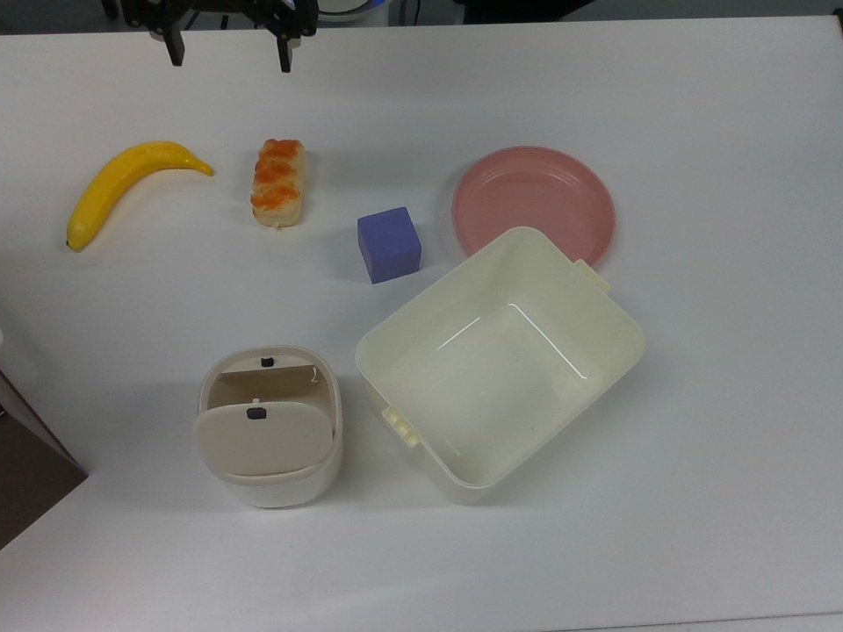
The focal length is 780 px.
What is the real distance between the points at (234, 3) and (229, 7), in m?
0.005
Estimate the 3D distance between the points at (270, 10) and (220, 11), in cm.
3.9
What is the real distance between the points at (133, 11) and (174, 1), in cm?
4.2
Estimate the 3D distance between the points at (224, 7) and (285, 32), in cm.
5.0
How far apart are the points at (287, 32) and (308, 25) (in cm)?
2.0
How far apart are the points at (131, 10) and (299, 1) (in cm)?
13.5
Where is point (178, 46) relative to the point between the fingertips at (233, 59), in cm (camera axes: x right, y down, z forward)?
-4.3, -0.7, -1.2
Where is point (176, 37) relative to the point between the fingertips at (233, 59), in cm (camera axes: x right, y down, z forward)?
-4.3, -1.1, -2.1
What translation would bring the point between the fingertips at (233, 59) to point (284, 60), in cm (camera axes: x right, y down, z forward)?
4.6, 0.7, -1.8
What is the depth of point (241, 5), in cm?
59.5
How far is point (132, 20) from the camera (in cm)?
62.0
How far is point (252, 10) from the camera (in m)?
0.598
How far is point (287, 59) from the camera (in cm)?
66.0
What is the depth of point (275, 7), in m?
0.627
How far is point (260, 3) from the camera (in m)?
0.618
